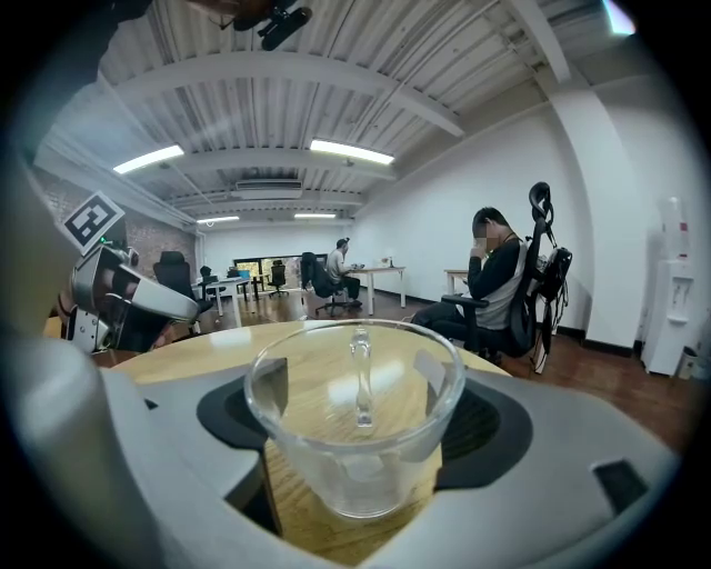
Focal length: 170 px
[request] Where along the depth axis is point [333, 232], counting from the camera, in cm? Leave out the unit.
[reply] 561
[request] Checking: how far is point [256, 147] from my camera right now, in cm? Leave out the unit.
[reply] 211
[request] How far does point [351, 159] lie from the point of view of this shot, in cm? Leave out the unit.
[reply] 278
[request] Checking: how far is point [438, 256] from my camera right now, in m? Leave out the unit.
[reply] 2.72
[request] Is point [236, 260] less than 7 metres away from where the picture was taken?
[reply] Yes
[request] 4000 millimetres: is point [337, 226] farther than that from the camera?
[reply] Yes
